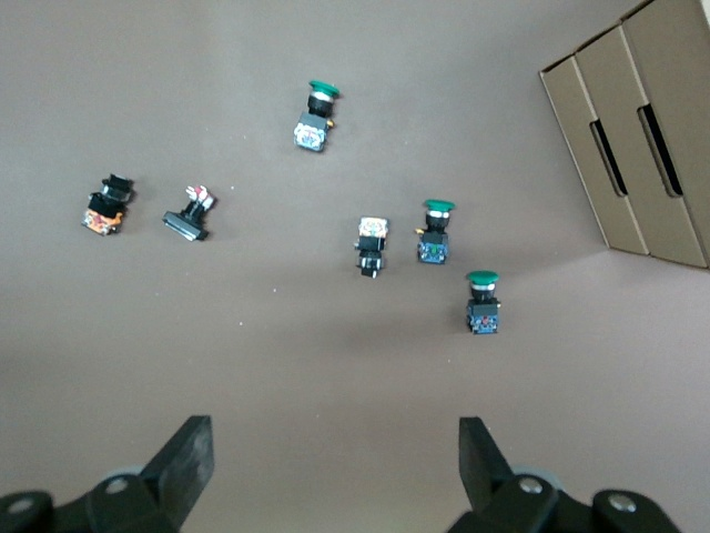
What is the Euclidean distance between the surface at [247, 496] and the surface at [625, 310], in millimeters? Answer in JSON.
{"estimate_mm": 599}
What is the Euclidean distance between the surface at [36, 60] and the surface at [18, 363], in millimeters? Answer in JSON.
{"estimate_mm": 414}
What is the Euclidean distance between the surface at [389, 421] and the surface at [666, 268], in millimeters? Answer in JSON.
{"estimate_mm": 424}
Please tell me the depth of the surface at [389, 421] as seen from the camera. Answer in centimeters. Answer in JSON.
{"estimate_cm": 60.8}
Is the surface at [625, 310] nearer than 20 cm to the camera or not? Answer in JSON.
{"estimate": false}
